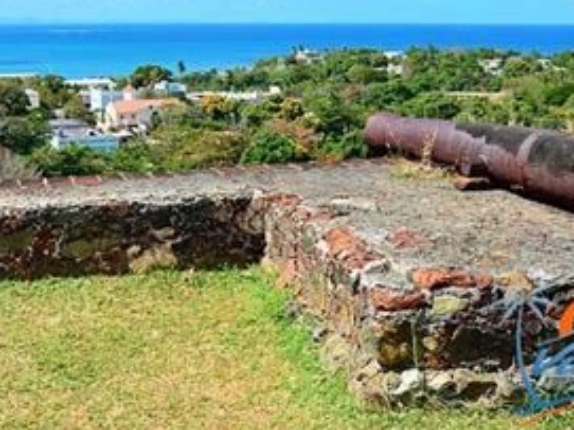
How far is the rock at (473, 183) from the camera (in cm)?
595.7
